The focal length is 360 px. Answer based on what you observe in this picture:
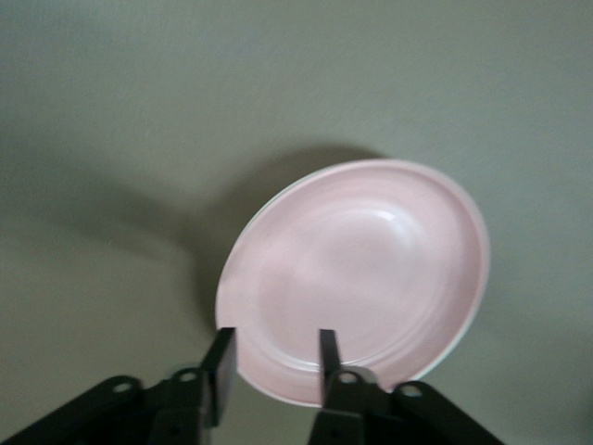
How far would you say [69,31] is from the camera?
19.9 centimetres

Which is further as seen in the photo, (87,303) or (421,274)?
(421,274)

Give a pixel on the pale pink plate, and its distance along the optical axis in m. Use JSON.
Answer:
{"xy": [361, 279], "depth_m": 0.270}

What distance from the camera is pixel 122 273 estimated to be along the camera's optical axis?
24.8 cm

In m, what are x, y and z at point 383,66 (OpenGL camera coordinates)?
(0.055, 0.105, -0.234)

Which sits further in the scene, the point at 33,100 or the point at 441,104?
the point at 441,104

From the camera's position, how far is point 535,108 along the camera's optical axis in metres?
0.262

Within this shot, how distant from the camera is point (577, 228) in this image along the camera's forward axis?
1.001ft

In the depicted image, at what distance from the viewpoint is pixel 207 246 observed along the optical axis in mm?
252

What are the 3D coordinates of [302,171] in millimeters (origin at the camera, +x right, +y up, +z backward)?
(2, 38, -246)

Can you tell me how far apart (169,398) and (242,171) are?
16.0cm

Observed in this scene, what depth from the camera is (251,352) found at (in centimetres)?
25.3

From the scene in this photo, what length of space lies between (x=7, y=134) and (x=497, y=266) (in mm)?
362

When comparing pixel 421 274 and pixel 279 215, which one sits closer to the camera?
pixel 279 215

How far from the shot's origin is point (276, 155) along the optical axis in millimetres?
241

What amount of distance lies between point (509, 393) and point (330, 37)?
36.8 cm

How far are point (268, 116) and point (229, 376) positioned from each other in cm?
15.8

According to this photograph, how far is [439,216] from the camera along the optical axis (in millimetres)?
264
